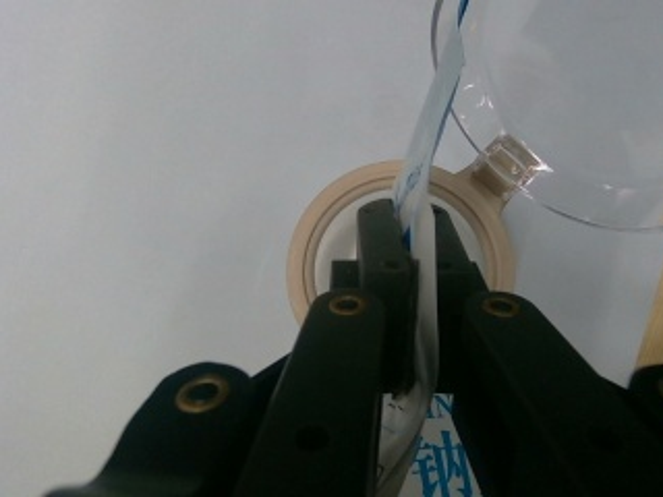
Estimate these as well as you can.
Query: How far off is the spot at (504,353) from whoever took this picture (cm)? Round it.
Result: 6 centimetres
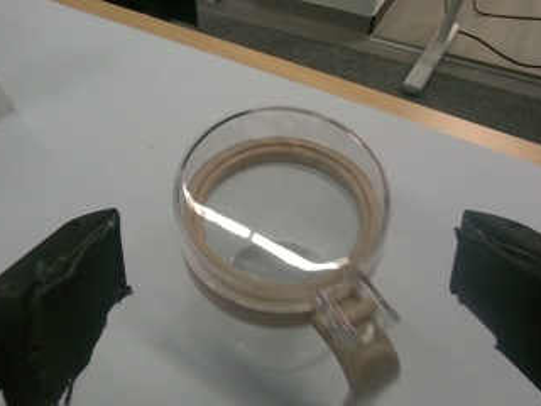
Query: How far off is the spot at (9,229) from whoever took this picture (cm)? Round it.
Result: 24 centimetres
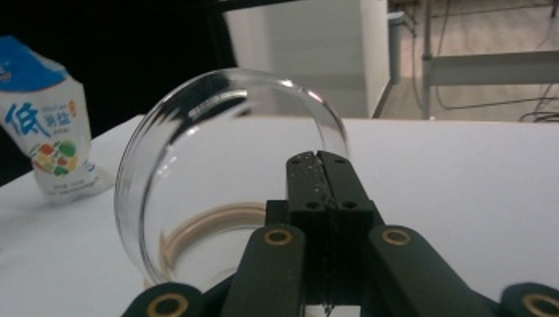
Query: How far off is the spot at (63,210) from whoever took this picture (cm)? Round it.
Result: 42 centimetres
